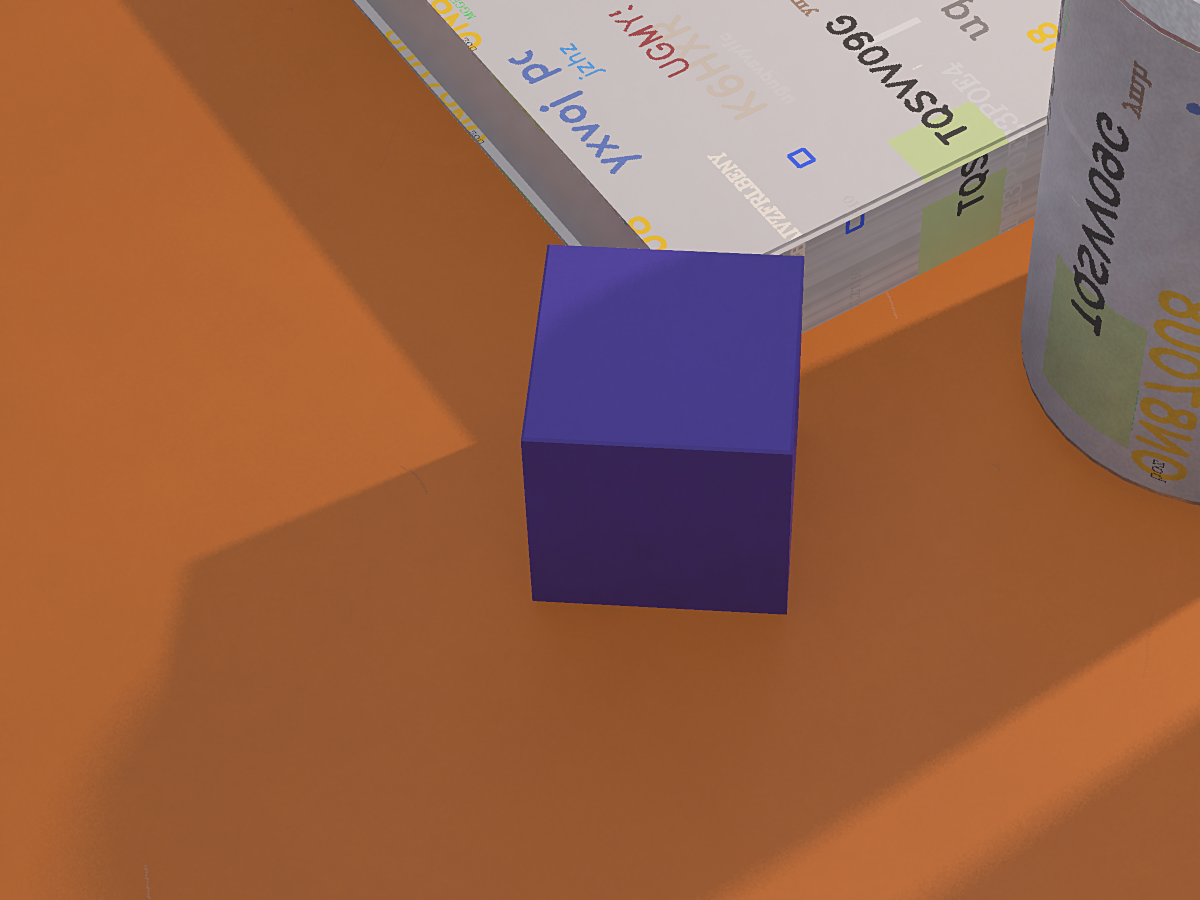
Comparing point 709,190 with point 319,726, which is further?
point 709,190

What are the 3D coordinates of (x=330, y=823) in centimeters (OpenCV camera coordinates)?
(-4.4, 6.1, 48.6)

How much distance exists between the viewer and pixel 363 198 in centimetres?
57.7

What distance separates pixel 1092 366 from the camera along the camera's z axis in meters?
0.509

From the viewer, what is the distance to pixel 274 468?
534 mm

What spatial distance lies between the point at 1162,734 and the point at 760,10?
0.165m

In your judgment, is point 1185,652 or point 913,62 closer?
point 1185,652

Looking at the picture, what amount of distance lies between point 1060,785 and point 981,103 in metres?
0.136

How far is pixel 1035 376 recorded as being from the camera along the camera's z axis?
53.2 cm

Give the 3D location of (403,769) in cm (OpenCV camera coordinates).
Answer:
(-3.2, 5.3, 49.2)

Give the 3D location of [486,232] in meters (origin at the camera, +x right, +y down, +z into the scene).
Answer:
(-0.022, -0.042, 0.570)

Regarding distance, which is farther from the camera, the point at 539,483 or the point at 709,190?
the point at 709,190

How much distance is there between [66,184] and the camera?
582mm

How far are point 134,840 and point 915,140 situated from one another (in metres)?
0.190

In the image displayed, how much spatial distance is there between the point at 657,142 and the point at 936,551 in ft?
0.306

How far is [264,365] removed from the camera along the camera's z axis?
55.0 cm

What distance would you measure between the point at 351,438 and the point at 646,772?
0.090 meters

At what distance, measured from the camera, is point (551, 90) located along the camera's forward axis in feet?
1.831

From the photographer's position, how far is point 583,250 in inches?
19.93

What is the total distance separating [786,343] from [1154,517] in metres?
0.078

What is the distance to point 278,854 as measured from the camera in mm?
482
